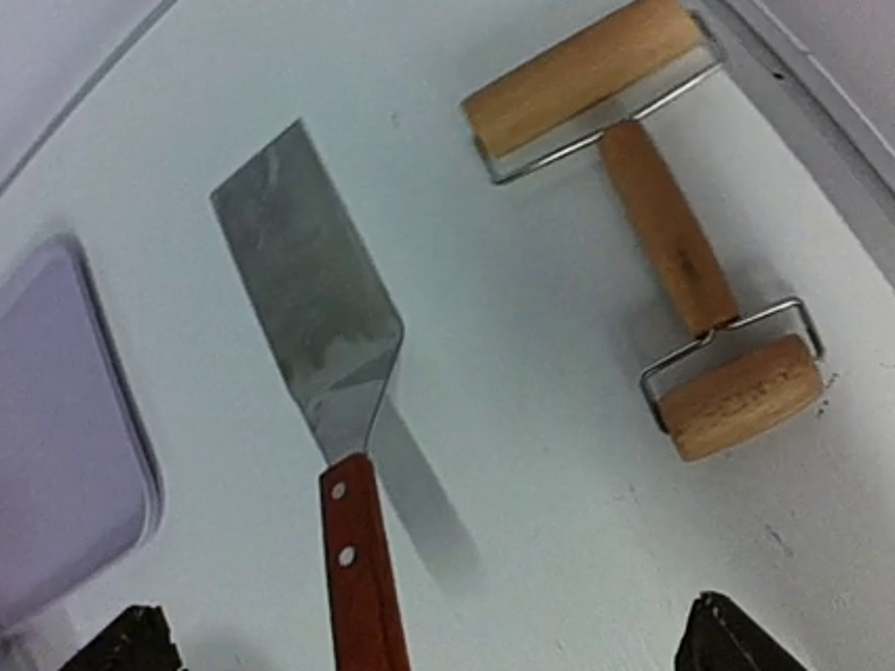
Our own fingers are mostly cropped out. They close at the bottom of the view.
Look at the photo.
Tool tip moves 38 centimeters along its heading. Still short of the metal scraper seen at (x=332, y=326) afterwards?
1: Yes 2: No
2
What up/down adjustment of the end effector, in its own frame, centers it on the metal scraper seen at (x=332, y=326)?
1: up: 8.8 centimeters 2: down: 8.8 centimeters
2
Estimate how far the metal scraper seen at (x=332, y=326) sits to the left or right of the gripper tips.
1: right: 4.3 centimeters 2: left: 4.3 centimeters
2
